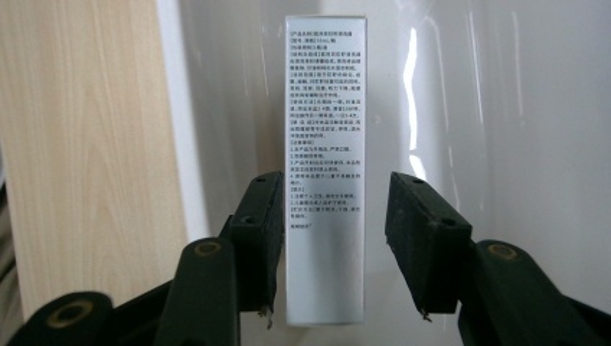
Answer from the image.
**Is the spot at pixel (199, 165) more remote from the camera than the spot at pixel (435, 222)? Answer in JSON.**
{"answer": true}

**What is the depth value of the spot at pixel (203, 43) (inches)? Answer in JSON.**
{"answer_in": 8.9}

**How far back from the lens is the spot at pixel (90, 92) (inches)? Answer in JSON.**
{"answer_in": 9.0}

